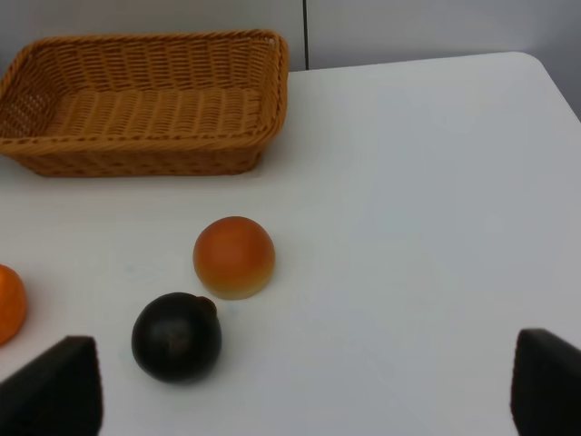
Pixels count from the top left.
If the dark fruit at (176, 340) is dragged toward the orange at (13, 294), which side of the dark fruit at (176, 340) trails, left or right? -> right
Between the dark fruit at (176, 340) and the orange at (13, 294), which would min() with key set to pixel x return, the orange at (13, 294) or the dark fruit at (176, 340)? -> the orange
